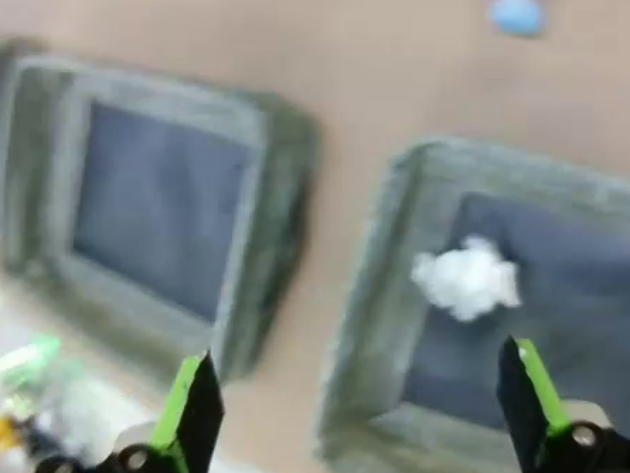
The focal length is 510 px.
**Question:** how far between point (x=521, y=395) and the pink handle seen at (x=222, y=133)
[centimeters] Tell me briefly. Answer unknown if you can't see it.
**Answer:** unknown

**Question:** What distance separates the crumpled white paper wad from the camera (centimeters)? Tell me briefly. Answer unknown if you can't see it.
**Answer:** 29.9 centimetres, roughly.

